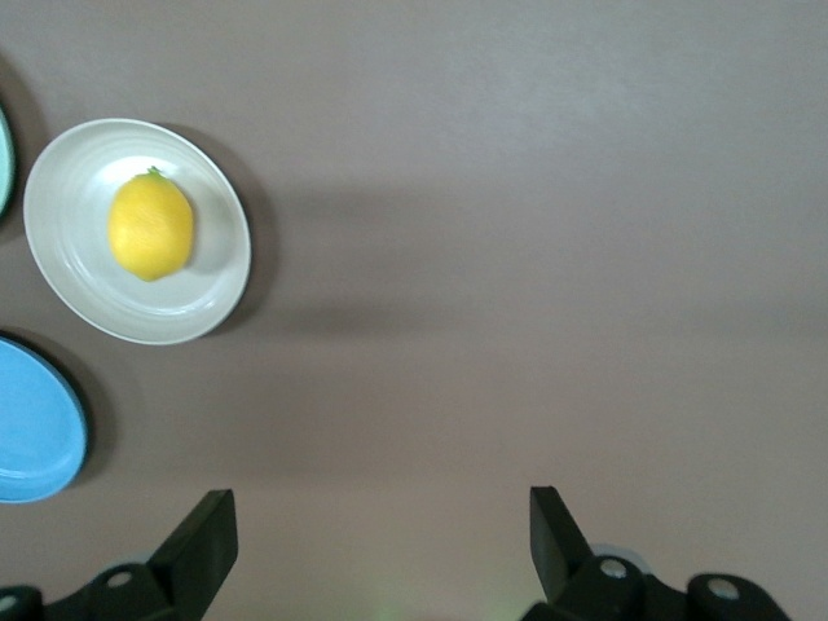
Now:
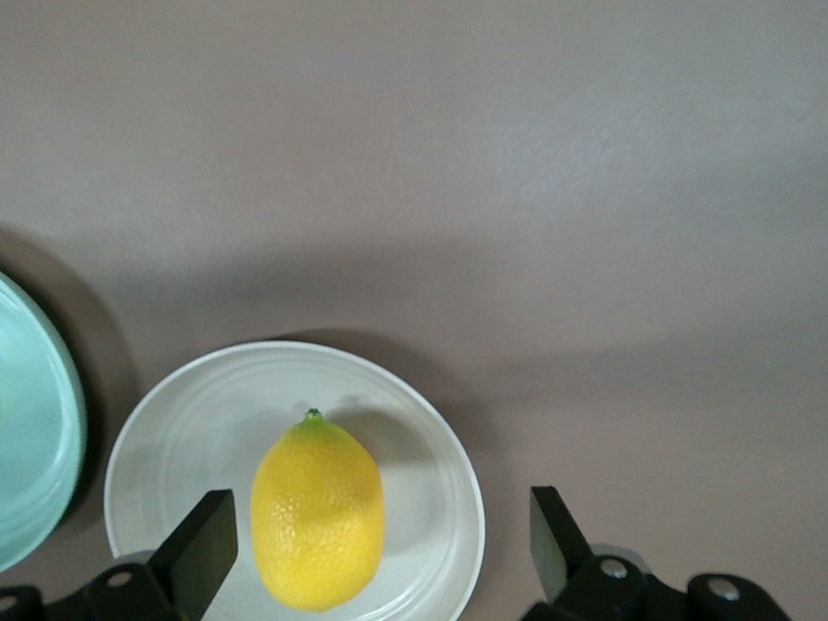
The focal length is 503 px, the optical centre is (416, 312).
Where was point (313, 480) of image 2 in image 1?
[142, 199]
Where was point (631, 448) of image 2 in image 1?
[353, 228]
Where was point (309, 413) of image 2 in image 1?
[151, 168]
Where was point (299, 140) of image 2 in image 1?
out of view
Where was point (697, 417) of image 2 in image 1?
[392, 214]
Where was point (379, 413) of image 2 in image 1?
[200, 182]
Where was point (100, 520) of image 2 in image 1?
[23, 234]
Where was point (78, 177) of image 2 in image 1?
out of view
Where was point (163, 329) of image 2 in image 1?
[68, 109]
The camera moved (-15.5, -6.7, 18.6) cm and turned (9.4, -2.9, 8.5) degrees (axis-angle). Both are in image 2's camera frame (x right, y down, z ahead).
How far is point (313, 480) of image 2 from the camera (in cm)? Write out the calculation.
In image 1: (142, 199)
Lens distortion: small
Without the rotation = (142, 199) rotated by (-9.4, 2.9, -8.5) degrees = (171, 323)
Disparity in y = 323 - 480 = -157 px
Pixels from centre = 323 - 312 = 11 px
Depth = (focal length * move down - pixels from centre * move ahead) / disparity = (503 * (-6.7) - 11 * 18.6) / (-157) = (-3370.1 - 204.6) / (-157) = -3574.7 / (-157) = 22.8 cm
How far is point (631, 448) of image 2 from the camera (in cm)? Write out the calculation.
In image 1: (353, 228)
Lens distortion: small
Without the rotation = (353, 228) rotated by (-9.4, 2.9, -8.5) degrees = (374, 319)
Disparity in x = 374 - 631 = -257 px
Pixels from centre = 374 - 416 = -42 px
Depth = (focal length * move right - pixels from centre * move ahead) / disparity = (503 * (-15.5) - (-42) * 18.6) / (-257) = (-7796.5 - (-781.2)) / (-257) = -7015.3 / (-257) = 27.3 cm
